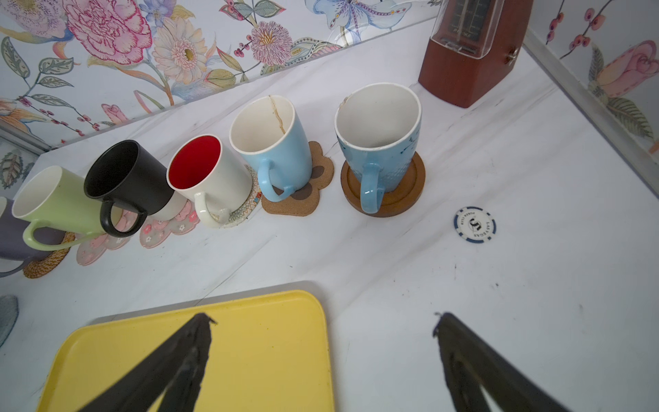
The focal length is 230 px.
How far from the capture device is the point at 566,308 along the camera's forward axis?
0.21m

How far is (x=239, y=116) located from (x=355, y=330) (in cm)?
26.5

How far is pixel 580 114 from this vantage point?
0.922ft

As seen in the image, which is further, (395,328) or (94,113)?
(94,113)

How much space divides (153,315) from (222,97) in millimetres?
408

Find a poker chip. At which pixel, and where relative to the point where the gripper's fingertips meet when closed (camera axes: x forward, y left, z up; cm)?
(475, 225), offset (16.3, -17.4, 1.8)

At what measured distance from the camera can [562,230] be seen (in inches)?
9.21

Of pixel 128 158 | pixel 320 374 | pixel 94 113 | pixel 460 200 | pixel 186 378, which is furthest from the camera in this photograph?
pixel 94 113

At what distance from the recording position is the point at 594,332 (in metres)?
0.20

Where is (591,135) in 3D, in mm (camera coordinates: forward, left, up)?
(267, -314, 63)

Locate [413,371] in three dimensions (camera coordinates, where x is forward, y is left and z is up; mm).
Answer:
(217, -87, -156)

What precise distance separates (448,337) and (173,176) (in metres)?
0.34

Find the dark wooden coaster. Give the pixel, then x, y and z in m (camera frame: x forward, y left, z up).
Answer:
(403,192), at (0.287, -0.103, 0.002)

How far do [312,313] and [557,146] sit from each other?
341mm

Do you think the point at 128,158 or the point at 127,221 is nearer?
the point at 128,158

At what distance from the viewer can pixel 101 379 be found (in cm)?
29.2

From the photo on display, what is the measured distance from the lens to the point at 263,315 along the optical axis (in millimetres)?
274

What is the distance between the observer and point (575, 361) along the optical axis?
7.55 inches

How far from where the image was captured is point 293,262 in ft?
0.97
